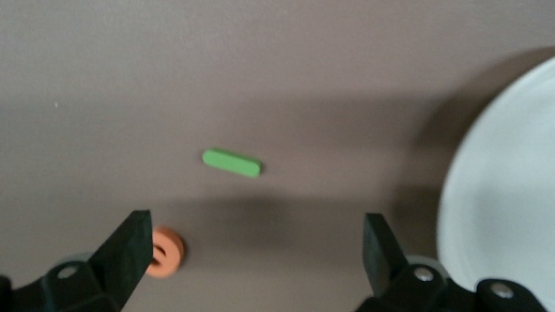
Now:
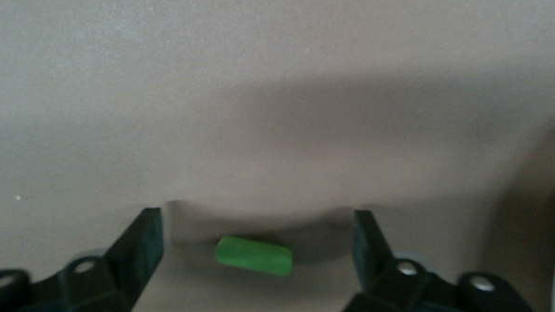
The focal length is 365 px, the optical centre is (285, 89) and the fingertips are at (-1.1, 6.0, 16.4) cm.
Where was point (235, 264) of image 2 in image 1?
[217, 166]
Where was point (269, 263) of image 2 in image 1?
[242, 166]
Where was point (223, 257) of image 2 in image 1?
[208, 160]
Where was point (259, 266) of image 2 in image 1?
[235, 168]
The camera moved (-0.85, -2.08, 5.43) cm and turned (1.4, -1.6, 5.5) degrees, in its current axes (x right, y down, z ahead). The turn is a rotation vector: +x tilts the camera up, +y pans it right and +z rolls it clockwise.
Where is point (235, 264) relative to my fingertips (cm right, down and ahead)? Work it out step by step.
Match in image 1: (217, 166)
Lens distortion: small
With the camera's turn undone = (217, 166) rotated by (-1.4, 1.6, -5.5) degrees = (235, 181)
Disparity in y = 181 - 264 = -83 px
Pixels from centre = 181 - 89 = 92 px
Depth = (focal length * move down - pixels from centre * move ahead) / disparity = (365 * (-2.08) - 92 * 5.43) / (-83) = (-759.2 - 499.56) / (-83) = -1258.76 / (-83) = 15.2 cm
Right of the camera = (x - centre x) * depth / focal length = (235 - 285) * 15.2 / 365 = -2.1 cm
Down from the camera = (y - centre y) * depth / focal length = (264 - 89) * 15.2 / 365 = 7.3 cm
From the fingertips = (right, down, depth) - fingertips = (-2.1, 7.3, 15.2) - (-1.1, 6.0, 16.4) = (-1.0, 1.3, -1.2) cm
If I closed now, would that point be between the fingertips? maybe
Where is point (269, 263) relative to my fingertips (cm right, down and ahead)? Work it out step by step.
Match in image 1: (242, 166)
Lens distortion: small
With the camera's turn undone = (242, 166) rotated by (-1.4, 1.6, -5.5) degrees = (260, 178)
Disparity in y = 178 - 263 = -85 px
Pixels from centre = 178 - 89 = 89 px
Depth = (focal length * move down - pixels from centre * move ahead) / disparity = (365 * (-2.08) - 89 * 5.43) / (-85) = (-759.2 - 483.27) / (-85) = -1242.47 / (-85) = 14.6 cm
Right of the camera = (x - centre x) * depth / focal length = (269 - 285) * 14.6 / 365 = -0.6 cm
Down from the camera = (y - centre y) * depth / focal length = (263 - 89) * 14.6 / 365 = 7.0 cm
From the fingertips = (right, down, depth) - fingertips = (-0.6, 7.0, 14.6) - (-1.1, 6.0, 16.4) = (0.5, 1.0, -1.8) cm
If I closed now, would that point be between the fingertips? yes
